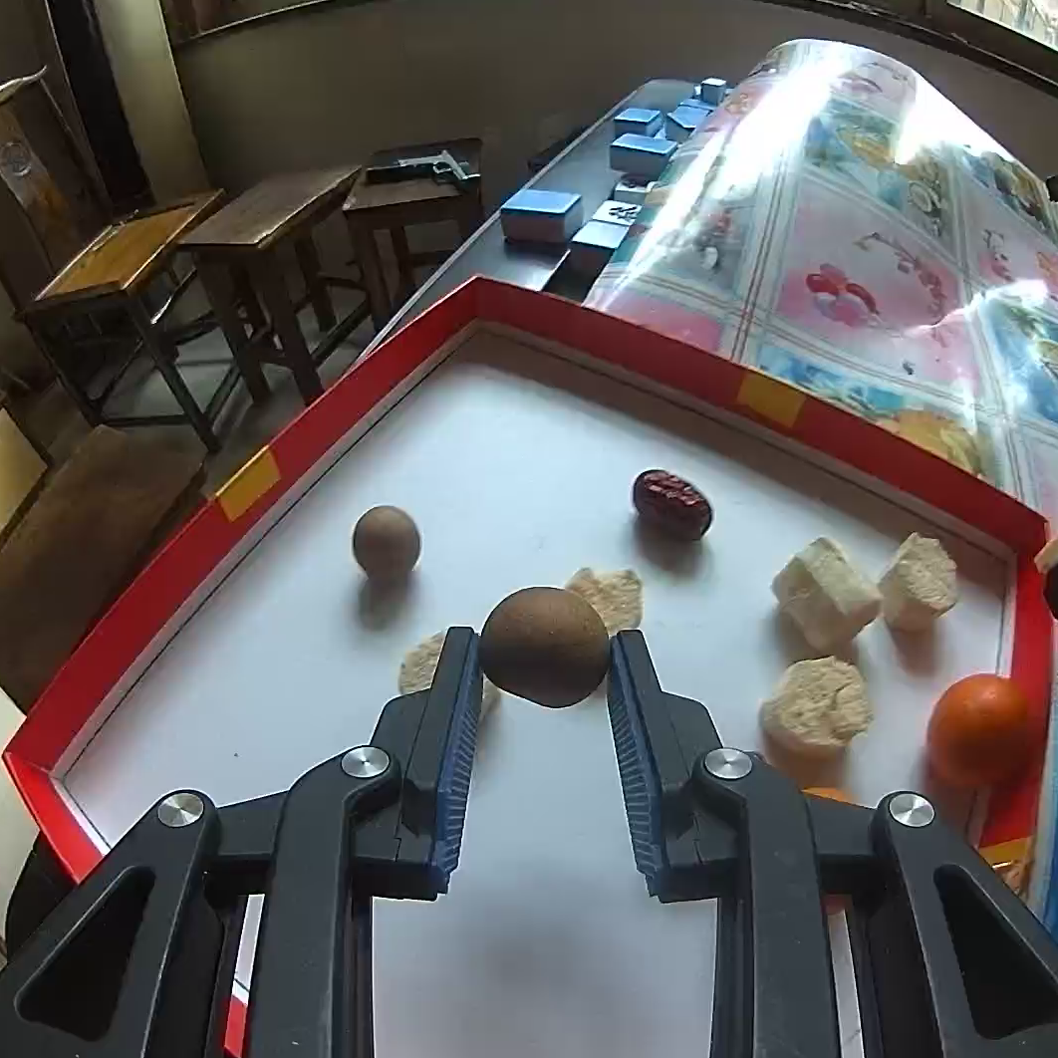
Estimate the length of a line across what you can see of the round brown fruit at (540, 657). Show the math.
Physical size ≈ 2.2 cm
Endpoints: (525, 698), (567, 592)
Size in the image = √((567 − 525)² + (698 − 592)²) = 114 px
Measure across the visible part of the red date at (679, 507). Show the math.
Physical size ≈ 2.8 cm
Endpoints: (633, 481), (709, 525)
Size in the image = √((709 − 633)² + (525 − 481)²) = 88 px
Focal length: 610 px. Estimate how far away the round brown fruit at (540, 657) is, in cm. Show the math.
Depth = focal length × physical size / size in the image = 610 × 2.2 / 114 = 11.8 cm
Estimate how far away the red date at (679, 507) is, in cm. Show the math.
Depth = focal length × physical size / size in the image = 610 × 2.8 / 88 = 19.4 cm
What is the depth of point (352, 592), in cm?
18.6
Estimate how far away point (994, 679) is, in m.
0.14
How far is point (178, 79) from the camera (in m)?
1.17
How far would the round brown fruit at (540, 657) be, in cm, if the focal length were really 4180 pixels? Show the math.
Depth = focal length × physical size / size in the image = 4180 × 2.2 / 114 = 80.7 cm
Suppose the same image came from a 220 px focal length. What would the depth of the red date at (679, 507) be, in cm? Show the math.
Depth = focal length × physical size / size in the image = 220 × 2.8 / 88 = 7.0 cm
